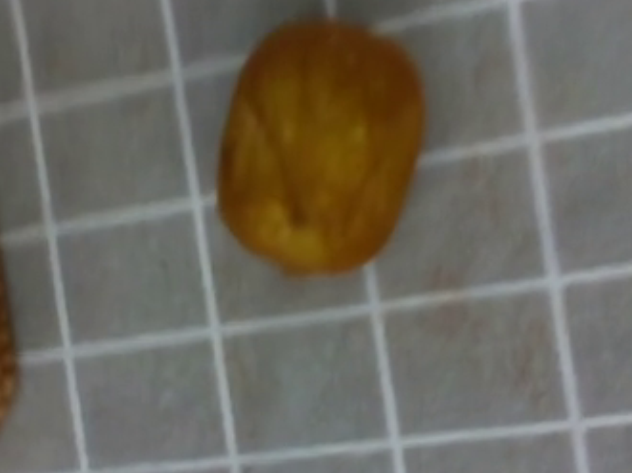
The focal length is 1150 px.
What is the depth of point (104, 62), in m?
0.356
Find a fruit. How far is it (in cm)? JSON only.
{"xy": [324, 127], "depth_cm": 29.0}
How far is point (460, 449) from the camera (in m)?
0.337
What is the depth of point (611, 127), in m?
0.325
